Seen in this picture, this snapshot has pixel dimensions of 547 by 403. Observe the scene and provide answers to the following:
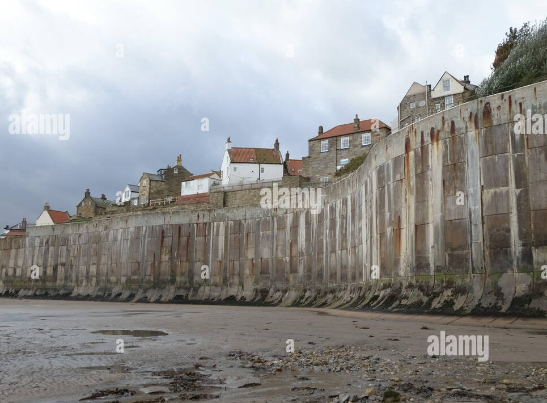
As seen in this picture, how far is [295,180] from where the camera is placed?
52.5m

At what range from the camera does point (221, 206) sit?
50.3m

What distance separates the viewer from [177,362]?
259 inches

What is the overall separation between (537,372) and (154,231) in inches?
1340

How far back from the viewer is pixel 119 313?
20.1 meters

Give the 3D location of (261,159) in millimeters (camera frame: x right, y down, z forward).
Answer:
(-1979, -6808, 78874)

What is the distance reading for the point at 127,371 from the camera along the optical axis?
589cm

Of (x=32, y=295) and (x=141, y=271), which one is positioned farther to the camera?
(x=32, y=295)

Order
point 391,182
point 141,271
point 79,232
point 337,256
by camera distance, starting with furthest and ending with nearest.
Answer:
1. point 79,232
2. point 141,271
3. point 337,256
4. point 391,182

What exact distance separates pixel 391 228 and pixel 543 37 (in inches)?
914

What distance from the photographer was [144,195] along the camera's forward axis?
3131 inches

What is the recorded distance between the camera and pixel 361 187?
23891mm

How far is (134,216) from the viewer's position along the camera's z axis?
38.9 meters

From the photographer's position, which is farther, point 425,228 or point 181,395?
point 425,228

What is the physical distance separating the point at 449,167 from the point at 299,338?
978 cm

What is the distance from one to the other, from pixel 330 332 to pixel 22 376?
279 inches

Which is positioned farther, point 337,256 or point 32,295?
point 32,295

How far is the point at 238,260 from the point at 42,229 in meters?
25.1

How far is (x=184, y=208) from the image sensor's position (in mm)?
55399

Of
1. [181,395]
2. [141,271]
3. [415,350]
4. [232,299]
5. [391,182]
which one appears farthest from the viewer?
[141,271]

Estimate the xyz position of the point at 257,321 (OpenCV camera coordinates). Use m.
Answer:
(-0.50, 3.71, 14.76)

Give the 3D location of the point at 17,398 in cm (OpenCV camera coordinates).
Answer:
(-241, 186, 455)

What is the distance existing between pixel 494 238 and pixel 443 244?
186cm
